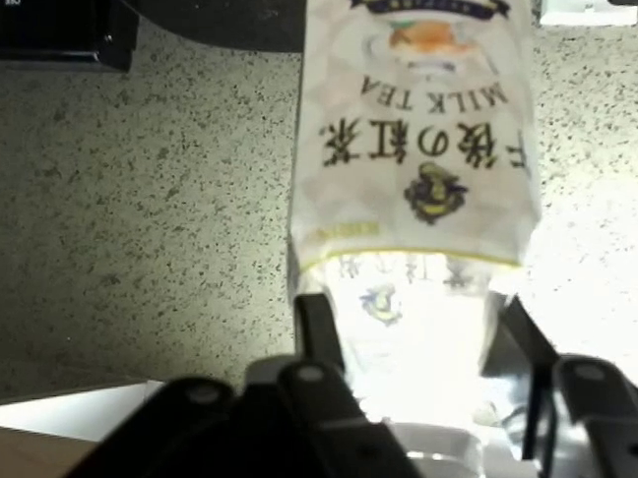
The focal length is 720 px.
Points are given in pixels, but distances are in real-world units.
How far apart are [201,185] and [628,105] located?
34.4cm

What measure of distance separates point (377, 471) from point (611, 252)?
513 mm

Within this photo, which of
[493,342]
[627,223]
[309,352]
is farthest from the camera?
[627,223]

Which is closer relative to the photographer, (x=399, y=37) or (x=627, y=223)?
(x=399, y=37)

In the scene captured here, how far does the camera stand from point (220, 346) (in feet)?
1.99

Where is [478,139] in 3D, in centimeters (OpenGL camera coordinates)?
(3.5, 2.2, -16.2)

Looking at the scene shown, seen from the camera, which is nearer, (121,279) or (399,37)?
(399,37)

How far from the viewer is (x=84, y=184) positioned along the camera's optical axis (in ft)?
2.10

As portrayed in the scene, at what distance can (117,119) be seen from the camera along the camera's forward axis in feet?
2.10

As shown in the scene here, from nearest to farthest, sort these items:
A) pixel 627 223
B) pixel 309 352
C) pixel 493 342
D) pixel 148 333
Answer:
pixel 309 352, pixel 493 342, pixel 627 223, pixel 148 333

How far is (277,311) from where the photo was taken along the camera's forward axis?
598mm

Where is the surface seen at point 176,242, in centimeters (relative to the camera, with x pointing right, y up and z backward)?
(-12.3, -0.3, -61.9)

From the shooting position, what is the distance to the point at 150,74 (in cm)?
63.8

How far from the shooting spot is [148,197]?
62.7 centimetres

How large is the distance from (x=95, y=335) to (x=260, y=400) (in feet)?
1.76

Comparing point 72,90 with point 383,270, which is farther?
point 72,90

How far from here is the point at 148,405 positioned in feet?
0.37

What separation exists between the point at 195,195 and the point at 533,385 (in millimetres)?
507

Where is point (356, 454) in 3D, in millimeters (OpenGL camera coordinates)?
(5, -29, -95)

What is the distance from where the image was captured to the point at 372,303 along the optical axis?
0.16 meters

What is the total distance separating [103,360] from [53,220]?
0.442 feet

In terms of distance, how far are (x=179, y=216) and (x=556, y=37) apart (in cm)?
33.7

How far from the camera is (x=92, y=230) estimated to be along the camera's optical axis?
0.63m
